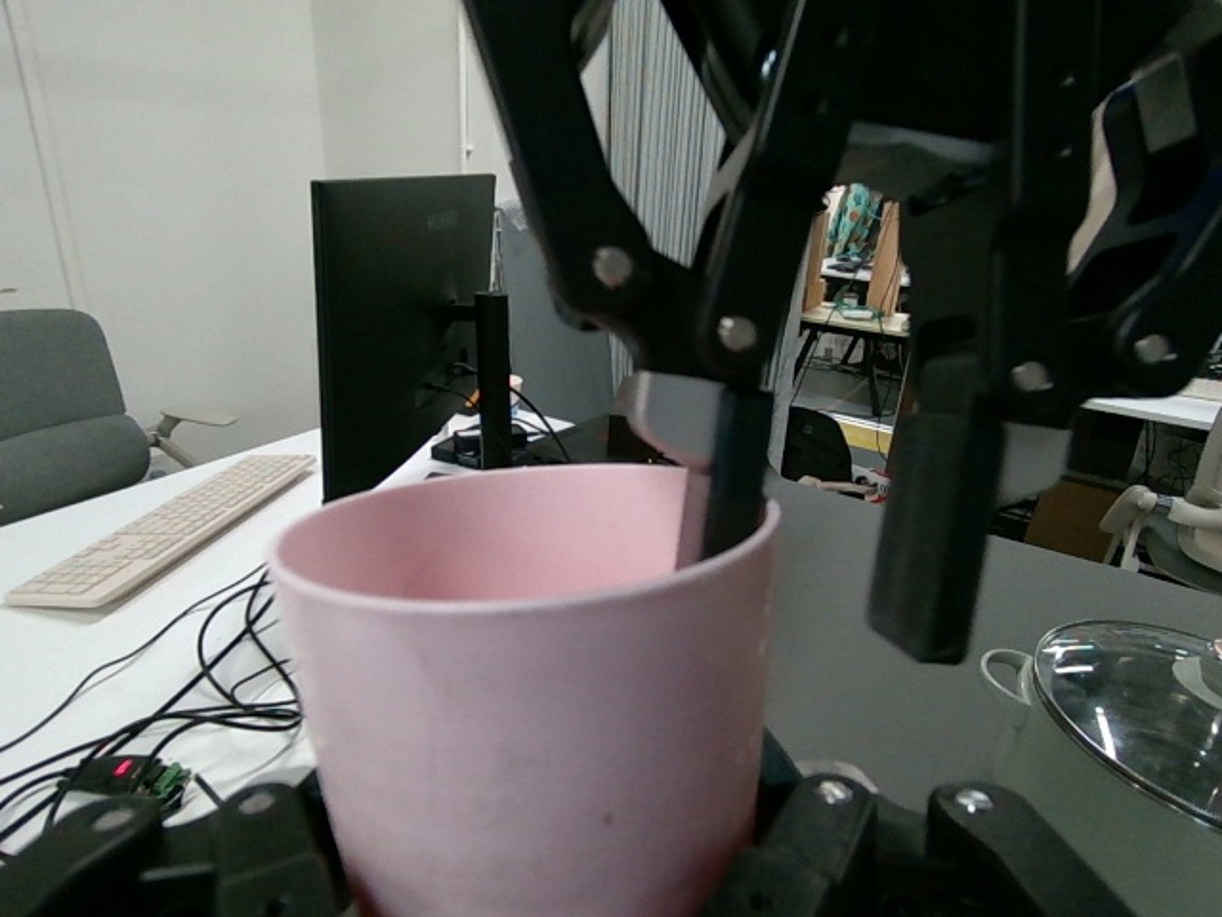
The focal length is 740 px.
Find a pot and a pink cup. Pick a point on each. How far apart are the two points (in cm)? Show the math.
Pot: at (1110, 746), depth ~ 50.0 cm
Pink cup: at (531, 696), depth ~ 8.1 cm
Gap in the image plane ~ 38.3 cm
Depth gap = 50.0 - 8.1 = 41.9 cm
Straight-line distance = sqrt(gap in the image plane**2 + depth gap**2) = sqrt(38.3**2 + 41.9**2) = 56.8 cm
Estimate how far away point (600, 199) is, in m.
0.106
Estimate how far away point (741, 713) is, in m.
0.099
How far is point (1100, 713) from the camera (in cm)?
52.7
